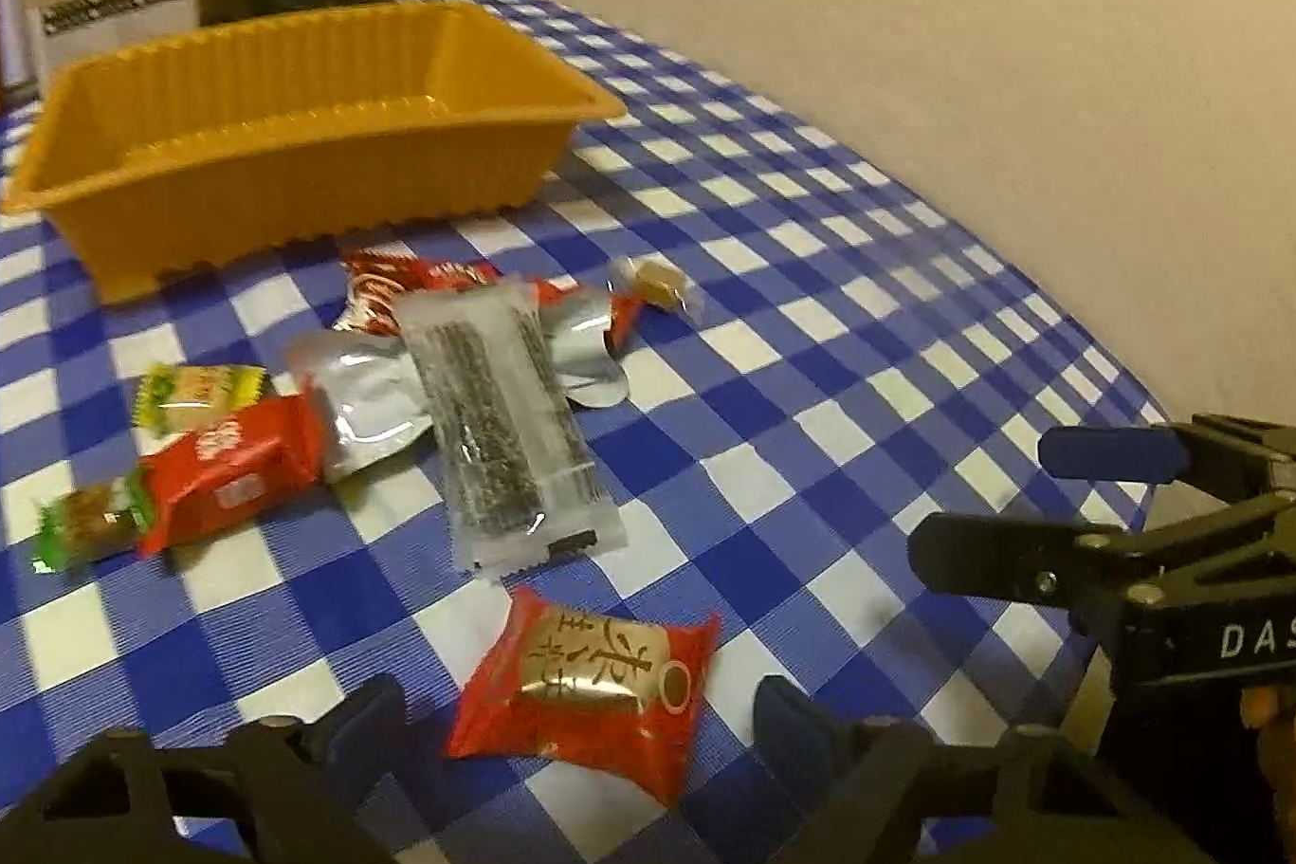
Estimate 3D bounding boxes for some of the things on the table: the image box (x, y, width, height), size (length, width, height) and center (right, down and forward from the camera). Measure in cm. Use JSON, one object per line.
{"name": "green candy wrapper", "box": [33, 469, 122, 104], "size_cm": [4.1, 2.2, 1.6], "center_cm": [-16.0, 2.4, 15.8]}

